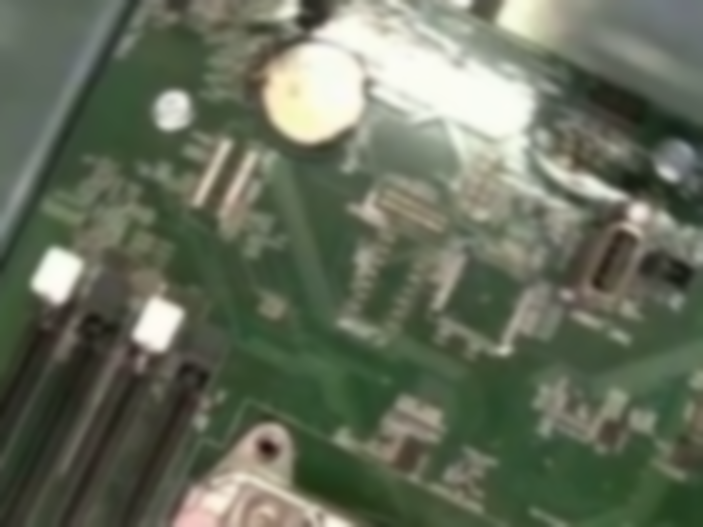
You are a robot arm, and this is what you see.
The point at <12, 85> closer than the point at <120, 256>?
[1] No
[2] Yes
[2] Yes
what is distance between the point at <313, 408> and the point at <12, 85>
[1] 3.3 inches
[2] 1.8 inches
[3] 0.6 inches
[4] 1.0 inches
[1] 3.3 inches
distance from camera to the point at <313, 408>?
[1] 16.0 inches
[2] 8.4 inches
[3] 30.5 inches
[2] 8.4 inches
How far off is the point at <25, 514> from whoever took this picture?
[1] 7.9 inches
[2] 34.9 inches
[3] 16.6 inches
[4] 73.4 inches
[1] 7.9 inches
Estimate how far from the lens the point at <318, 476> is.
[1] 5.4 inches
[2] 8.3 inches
[2] 8.3 inches
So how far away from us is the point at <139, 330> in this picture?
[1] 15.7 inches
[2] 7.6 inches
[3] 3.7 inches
[2] 7.6 inches
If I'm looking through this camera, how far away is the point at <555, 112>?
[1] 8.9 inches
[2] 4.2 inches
[1] 8.9 inches
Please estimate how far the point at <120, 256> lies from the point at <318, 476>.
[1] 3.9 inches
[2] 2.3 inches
[2] 2.3 inches
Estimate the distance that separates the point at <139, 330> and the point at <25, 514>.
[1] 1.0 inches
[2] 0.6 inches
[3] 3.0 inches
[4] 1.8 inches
[4] 1.8 inches
